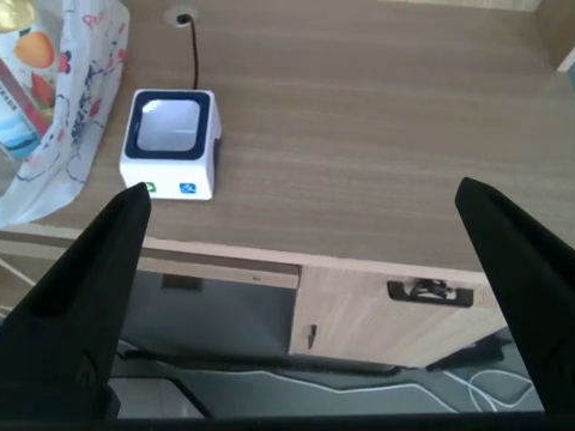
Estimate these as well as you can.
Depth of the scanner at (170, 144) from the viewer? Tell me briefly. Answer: It's 0.412 metres away.
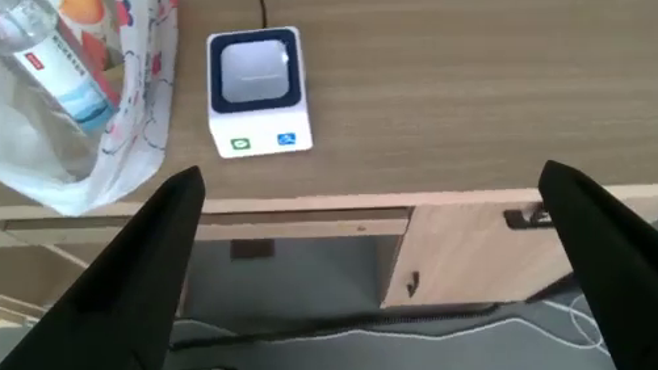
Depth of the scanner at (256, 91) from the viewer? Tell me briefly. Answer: It's 0.412 metres away.
